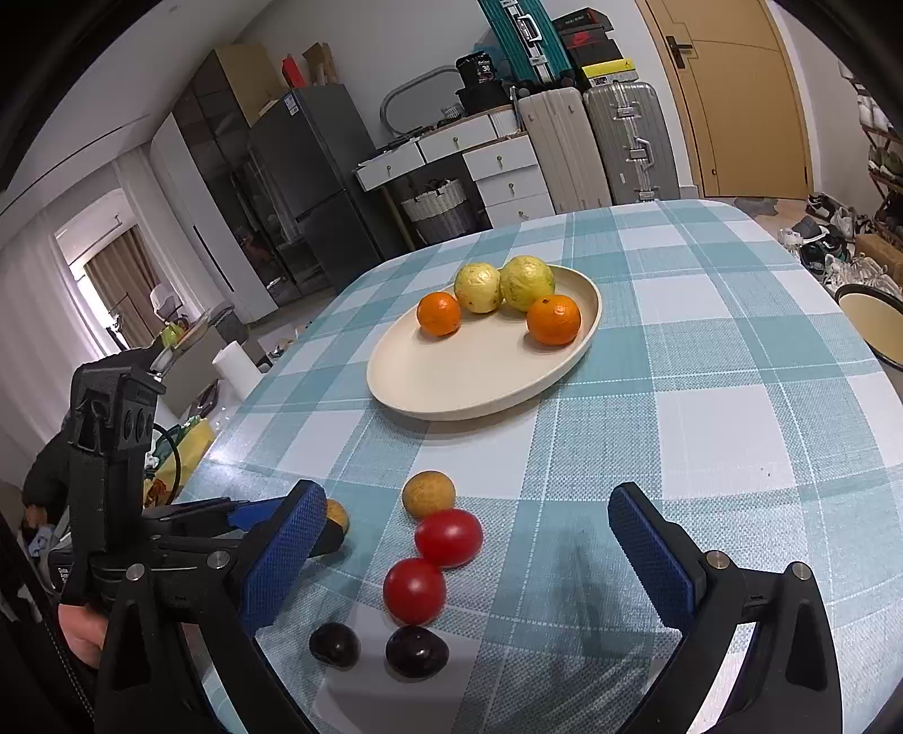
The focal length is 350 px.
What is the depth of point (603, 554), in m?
0.135
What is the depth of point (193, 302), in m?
2.434
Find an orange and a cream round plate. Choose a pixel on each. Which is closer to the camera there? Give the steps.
Orange: pixel (553, 317), depth ≈ 23.1 cm
Cream round plate: pixel (490, 365), depth ≈ 26.4 cm
Compare the depths: 23.1 < 26.4
Closer: orange
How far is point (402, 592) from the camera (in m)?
0.127
